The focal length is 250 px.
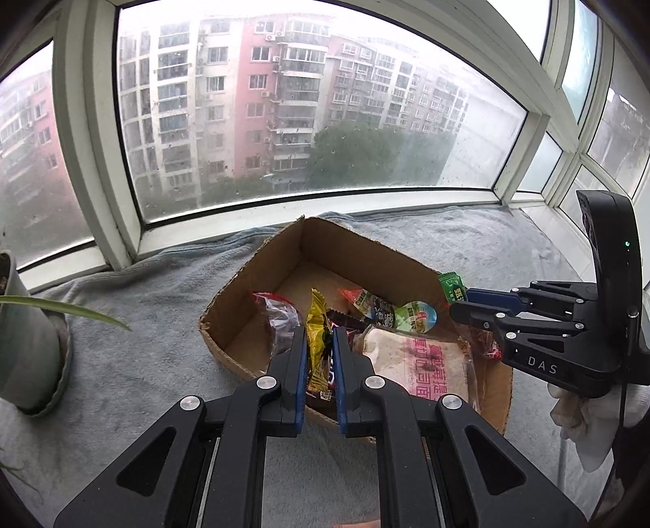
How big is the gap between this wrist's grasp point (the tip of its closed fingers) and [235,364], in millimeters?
62

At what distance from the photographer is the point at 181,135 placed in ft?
0.718

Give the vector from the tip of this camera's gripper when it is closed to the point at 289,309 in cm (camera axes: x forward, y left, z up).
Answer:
(7.8, 2.5, 0.2)

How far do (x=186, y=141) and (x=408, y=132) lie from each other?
0.332 metres

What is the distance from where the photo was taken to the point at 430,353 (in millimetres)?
195

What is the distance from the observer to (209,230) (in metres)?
0.294

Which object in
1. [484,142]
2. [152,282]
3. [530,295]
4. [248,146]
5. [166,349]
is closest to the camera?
[530,295]

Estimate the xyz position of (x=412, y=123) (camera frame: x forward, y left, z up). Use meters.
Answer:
(0.337, -0.150, 0.238)

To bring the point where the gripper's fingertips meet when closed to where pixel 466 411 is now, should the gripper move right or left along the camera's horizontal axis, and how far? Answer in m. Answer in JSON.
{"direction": "right", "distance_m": 0.044}

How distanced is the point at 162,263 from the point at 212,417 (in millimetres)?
253

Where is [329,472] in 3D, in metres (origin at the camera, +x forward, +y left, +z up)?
(0.153, -0.007, -0.164)

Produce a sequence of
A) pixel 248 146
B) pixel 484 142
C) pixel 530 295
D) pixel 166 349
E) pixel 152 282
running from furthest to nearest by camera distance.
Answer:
pixel 484 142 → pixel 248 146 → pixel 152 282 → pixel 166 349 → pixel 530 295

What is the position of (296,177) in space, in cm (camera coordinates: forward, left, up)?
(33.5, 3.3, 13.0)

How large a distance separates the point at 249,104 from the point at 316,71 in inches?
3.51

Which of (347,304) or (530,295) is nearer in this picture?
(530,295)

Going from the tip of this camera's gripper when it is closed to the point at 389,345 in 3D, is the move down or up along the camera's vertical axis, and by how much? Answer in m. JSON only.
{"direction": "down", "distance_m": 0.030}

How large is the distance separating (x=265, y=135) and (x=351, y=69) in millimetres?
141

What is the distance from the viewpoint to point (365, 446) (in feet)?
0.565

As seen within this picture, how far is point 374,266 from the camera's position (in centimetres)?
26.6

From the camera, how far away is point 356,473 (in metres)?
0.155

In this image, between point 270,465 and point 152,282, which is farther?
point 152,282

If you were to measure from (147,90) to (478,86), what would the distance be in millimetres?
526

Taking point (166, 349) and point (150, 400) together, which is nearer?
point (150, 400)

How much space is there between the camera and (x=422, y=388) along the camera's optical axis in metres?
0.168

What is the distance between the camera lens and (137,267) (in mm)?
236

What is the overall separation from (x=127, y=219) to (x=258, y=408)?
277 millimetres

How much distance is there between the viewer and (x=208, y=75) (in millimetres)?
182
